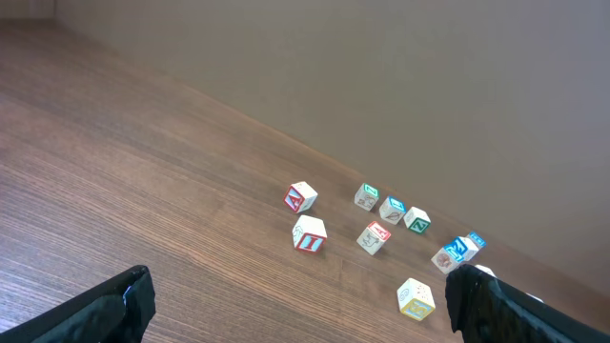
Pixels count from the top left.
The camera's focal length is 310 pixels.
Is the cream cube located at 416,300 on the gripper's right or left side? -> Right.
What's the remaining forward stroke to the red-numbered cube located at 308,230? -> 0.219 m.
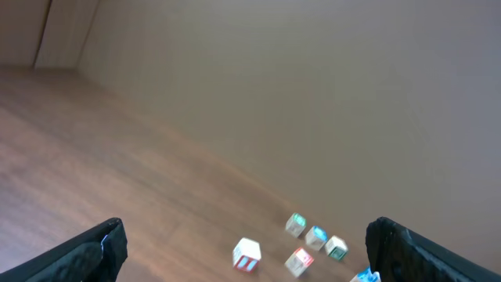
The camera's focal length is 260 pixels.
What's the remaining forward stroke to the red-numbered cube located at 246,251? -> 0.190 m.
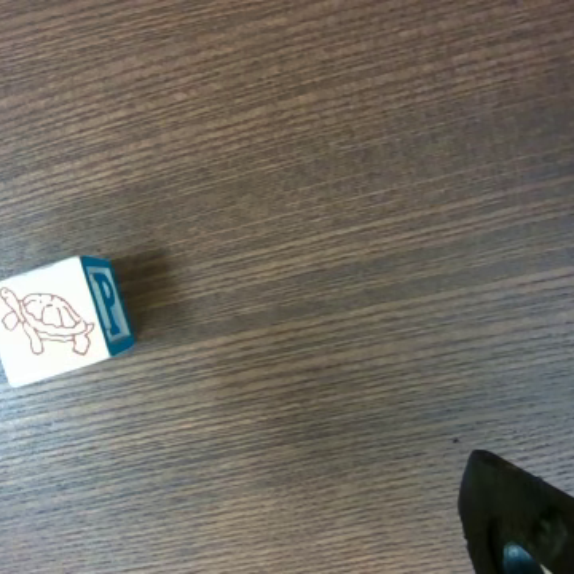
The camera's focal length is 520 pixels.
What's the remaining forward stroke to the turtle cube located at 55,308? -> 0.054 m.
